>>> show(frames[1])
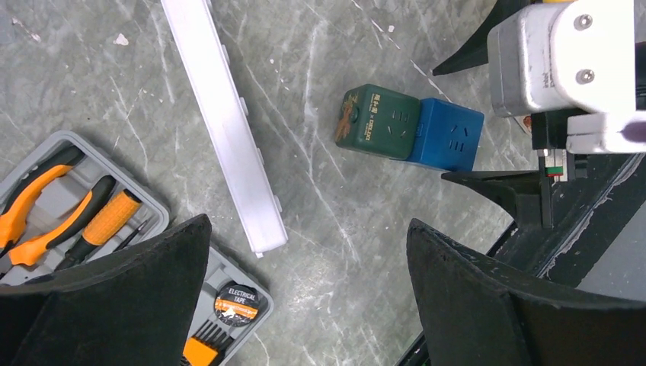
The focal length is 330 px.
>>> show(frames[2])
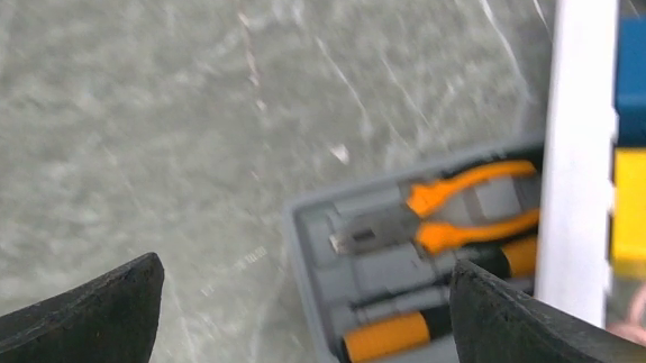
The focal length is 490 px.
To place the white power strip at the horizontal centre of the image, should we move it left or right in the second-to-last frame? right
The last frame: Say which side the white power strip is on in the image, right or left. right
